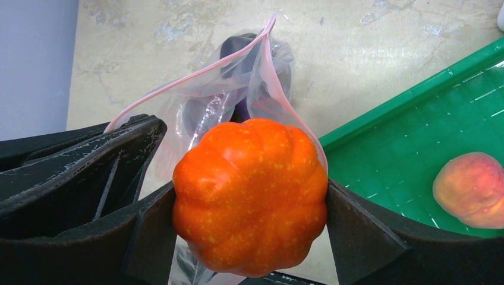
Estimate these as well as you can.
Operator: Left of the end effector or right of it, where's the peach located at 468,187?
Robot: right
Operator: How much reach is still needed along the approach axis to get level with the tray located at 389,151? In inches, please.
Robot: 5.6 inches
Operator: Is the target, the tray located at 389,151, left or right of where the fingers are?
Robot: right
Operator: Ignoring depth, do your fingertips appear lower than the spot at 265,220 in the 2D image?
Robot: no
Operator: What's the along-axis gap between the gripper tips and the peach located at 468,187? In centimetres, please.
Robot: 5.9 centimetres
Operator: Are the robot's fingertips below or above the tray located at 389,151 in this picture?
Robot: below
